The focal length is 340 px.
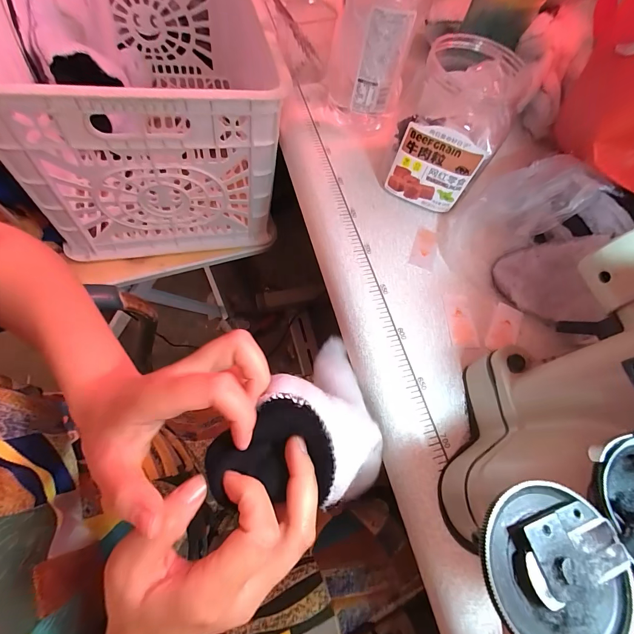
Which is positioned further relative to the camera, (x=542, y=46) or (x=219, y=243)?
(x=219, y=243)

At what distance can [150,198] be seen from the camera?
47.1 cm

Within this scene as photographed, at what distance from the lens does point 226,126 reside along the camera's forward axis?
39.4 centimetres

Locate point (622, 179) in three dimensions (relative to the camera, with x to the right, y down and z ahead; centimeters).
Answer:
(27.6, -12.4, 30.5)

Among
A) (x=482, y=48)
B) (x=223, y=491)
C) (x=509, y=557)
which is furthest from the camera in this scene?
(x=482, y=48)

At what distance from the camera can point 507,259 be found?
1.169 feet

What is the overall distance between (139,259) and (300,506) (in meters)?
0.51

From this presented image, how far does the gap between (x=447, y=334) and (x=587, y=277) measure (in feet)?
0.42

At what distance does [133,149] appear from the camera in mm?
394

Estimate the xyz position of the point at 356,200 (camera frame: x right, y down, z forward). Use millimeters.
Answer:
(45, -135, 391)

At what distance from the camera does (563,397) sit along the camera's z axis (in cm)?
21.9

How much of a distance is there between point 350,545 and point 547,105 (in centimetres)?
61.4

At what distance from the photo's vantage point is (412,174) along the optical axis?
36.5cm

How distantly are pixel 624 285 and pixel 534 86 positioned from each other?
1.320 feet

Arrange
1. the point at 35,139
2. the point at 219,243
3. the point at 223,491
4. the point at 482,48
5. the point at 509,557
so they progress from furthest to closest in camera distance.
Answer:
the point at 219,243, the point at 35,139, the point at 482,48, the point at 223,491, the point at 509,557

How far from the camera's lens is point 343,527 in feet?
1.32

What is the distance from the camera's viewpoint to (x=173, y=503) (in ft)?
0.58

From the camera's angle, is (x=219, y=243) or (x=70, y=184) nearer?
(x=70, y=184)

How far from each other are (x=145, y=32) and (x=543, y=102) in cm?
71.3

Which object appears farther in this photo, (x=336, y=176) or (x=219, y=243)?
(x=219, y=243)

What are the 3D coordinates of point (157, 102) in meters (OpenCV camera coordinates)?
(-0.167, -0.224, 0.353)

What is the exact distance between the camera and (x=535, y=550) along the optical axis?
127 mm

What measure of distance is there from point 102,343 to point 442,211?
36.9 cm
